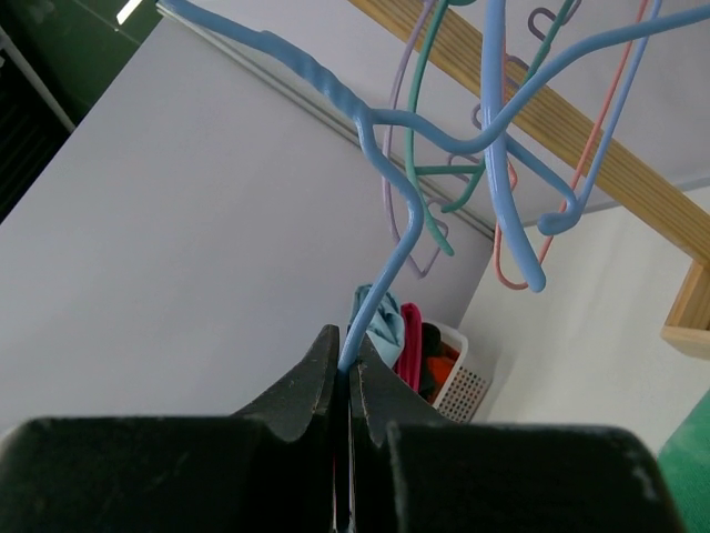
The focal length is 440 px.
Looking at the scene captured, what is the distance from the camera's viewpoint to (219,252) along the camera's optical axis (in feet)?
3.10

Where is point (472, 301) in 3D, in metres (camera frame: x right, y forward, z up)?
(0.278, 1.032, -0.074)

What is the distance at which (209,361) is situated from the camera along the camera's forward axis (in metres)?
0.93

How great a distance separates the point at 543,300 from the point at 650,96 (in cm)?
37.3

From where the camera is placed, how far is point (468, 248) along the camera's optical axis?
1.14m

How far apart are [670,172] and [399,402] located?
79.7 centimetres

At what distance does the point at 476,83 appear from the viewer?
1.350 feet

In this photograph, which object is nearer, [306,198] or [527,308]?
[527,308]

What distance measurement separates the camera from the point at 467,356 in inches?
30.85

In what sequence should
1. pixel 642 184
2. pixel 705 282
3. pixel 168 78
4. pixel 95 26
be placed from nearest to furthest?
1. pixel 642 184
2. pixel 705 282
3. pixel 168 78
4. pixel 95 26

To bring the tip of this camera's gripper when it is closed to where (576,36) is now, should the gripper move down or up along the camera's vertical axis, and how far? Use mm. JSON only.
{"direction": "up", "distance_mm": 326}

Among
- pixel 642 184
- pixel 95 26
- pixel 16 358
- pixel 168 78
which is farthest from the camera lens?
pixel 95 26

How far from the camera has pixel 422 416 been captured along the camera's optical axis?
0.242ft

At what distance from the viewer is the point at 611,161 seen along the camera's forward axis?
1.485ft

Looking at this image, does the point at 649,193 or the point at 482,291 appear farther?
the point at 482,291

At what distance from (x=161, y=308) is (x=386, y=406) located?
3.029 ft

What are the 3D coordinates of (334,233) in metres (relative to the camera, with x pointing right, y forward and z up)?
(-0.048, 1.026, 0.086)

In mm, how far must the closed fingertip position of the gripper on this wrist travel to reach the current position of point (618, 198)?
440

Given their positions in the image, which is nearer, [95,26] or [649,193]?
[649,193]

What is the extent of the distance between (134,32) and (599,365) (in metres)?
2.62

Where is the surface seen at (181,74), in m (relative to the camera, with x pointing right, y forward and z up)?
(-0.375, 0.931, 0.422)

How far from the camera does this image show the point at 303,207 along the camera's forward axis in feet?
3.30

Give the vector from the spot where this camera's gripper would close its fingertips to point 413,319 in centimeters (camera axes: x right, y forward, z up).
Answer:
(11.0, 64.3, -6.9)

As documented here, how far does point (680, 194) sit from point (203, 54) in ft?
3.03

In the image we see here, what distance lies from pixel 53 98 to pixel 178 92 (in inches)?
82.82

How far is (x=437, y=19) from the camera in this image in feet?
1.14

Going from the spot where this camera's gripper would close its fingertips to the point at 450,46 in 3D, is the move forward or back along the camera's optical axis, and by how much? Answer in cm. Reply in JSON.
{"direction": "forward", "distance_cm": 24.9}
